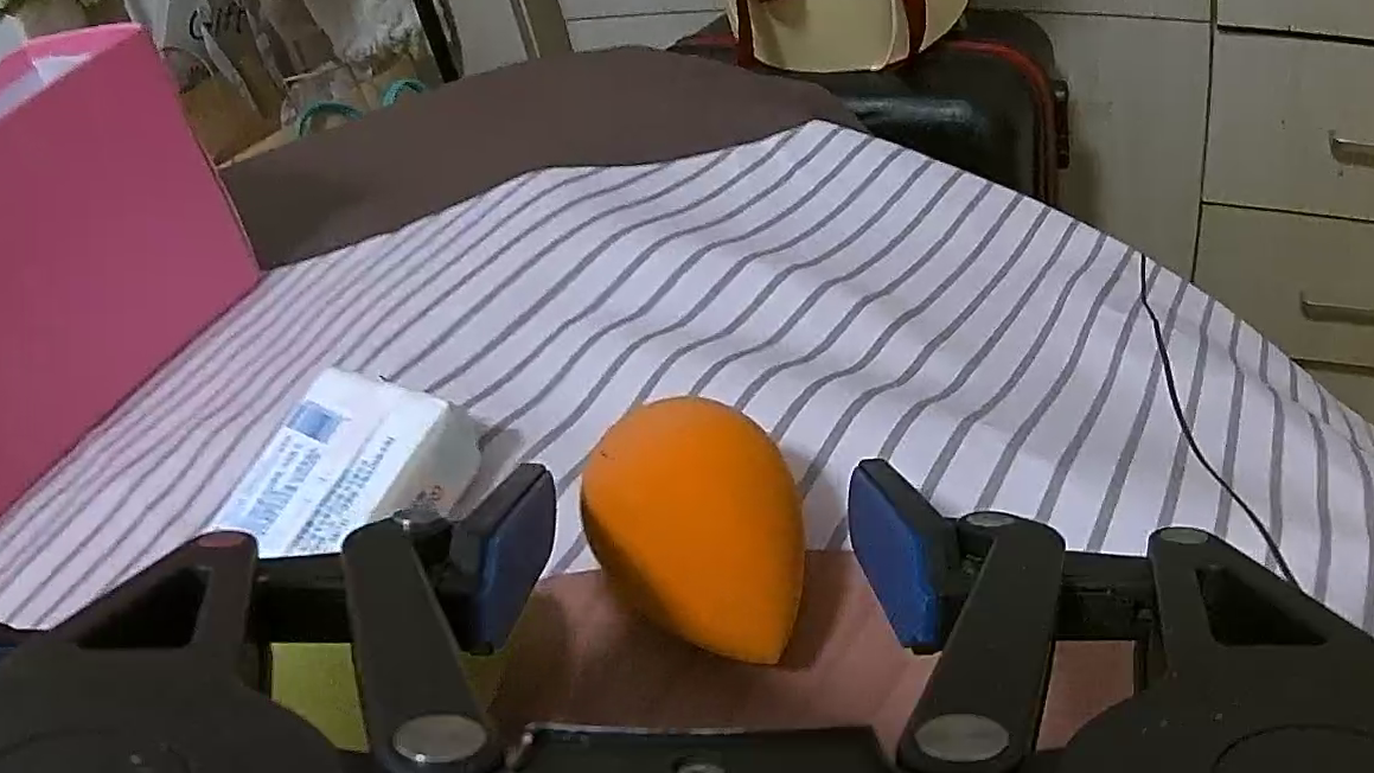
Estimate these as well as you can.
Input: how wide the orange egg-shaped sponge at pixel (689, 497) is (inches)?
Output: 1.5 in.
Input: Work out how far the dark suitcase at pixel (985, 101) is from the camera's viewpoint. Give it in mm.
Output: 617 mm.
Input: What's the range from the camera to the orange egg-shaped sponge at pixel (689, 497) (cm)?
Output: 14.9 cm.
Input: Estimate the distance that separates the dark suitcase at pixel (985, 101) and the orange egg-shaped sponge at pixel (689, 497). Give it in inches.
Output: 21.3 in.
